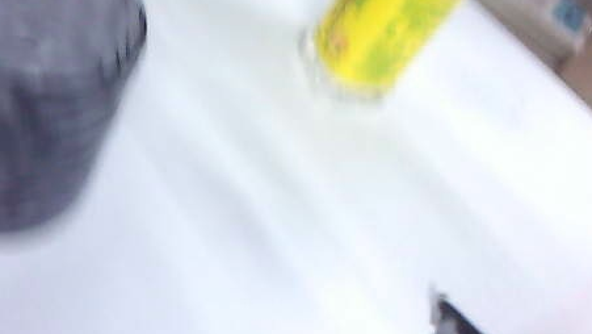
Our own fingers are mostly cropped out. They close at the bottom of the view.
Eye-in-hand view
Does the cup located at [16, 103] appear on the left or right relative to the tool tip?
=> left
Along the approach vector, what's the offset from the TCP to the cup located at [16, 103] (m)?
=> about 0.09 m
